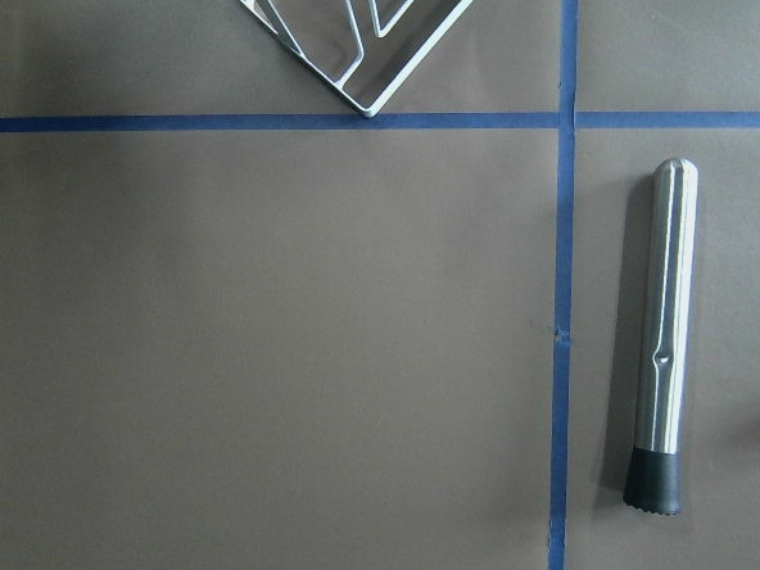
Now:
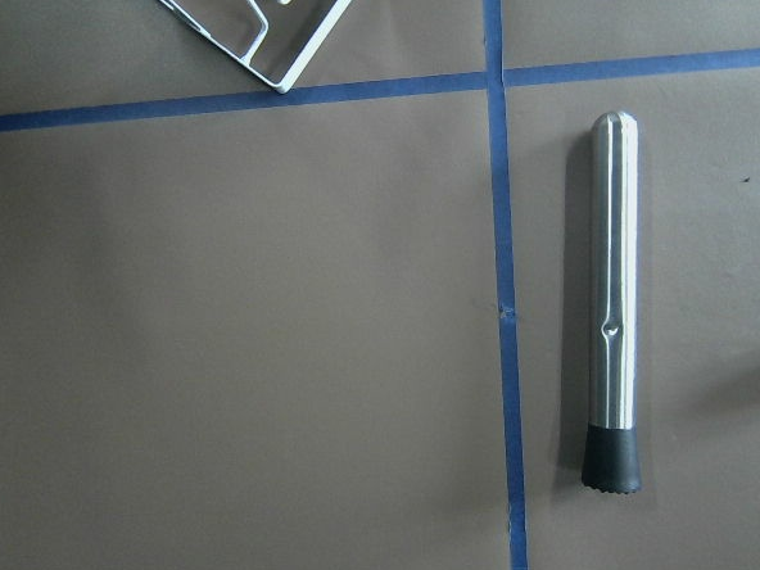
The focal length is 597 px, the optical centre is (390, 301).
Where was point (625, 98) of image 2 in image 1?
[686, 146]
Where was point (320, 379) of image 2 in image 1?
[380, 385]
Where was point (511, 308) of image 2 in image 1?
[566, 332]
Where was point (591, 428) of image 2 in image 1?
[636, 450]
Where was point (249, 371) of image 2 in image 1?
[314, 373]
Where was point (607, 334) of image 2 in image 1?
[658, 363]
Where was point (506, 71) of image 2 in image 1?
[577, 113]
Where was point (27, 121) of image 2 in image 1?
[127, 123]
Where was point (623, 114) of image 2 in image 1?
[685, 161]
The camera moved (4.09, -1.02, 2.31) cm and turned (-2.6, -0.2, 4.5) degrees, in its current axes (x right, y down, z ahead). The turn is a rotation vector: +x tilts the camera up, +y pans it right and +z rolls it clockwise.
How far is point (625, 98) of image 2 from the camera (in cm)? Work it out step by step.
In image 1: (686, 146)
Lens distortion: small
Without the rotation = (686, 146) rotated by (2.6, 0.2, -4.5) degrees = (678, 93)
Parallax in x = 678 - 625 = 53 px
Pixels from centre = 678 - 390 = 288 px
Depth = (focal length · move right - pixels from centre · move ahead) / parallax = (597 · 4.09 - 288 · 2.31) / 53 = (2441.73 - 665.28) / 53 = 1776.45 / 53 = 33.5 cm
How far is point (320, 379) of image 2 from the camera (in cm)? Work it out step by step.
In image 1: (380, 385)
Lens distortion: small
Without the rotation = (380, 385) rotated by (2.6, 0.2, -4.5) degrees = (388, 358)
Parallax in x = 388 - 320 = 68 px
Pixels from centre = 388 - 390 = -2 px
Depth = (focal length · move right - pixels from centre · move ahead) / parallax = (597 · 4.09 - (-2) · 2.31) / 68 = (2441.73 - (-4.62)) / 68 = 2446.35 / 68 = 36.0 cm
